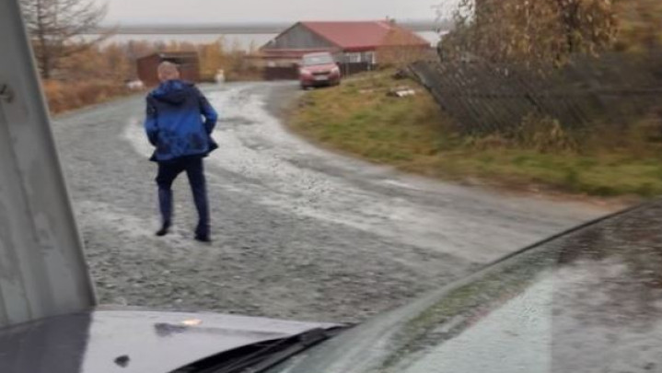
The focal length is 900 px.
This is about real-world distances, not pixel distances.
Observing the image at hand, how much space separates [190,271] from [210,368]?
4120 millimetres

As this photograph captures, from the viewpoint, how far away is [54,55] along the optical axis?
107 ft

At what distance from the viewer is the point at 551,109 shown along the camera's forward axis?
12.3 m

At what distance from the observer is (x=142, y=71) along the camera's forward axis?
33.5 metres

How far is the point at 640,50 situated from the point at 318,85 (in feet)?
68.2

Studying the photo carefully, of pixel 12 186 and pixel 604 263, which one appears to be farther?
pixel 12 186

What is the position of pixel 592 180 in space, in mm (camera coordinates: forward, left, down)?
(9688, -2802, -60)

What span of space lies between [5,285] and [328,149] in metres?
10.6

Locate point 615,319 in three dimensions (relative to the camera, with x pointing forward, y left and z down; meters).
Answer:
(1.70, -0.53, 0.25)

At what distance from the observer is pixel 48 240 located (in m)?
3.97

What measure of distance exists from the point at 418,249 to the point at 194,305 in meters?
2.22

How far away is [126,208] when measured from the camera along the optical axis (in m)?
9.08

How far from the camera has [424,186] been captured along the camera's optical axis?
10326mm

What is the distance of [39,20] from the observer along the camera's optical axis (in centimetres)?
3053

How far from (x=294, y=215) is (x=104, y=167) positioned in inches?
186

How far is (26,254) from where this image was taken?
3.96 m

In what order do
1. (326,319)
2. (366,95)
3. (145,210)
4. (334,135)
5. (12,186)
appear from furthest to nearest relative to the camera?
(366,95) → (334,135) → (145,210) → (326,319) → (12,186)

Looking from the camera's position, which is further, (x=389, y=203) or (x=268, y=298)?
(x=389, y=203)

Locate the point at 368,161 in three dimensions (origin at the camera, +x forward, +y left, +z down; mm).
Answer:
(12624, -530, -350)

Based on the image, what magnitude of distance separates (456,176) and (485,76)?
3016 mm

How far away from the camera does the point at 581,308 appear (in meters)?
1.81

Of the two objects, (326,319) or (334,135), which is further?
(334,135)

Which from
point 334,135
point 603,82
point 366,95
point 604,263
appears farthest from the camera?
point 366,95
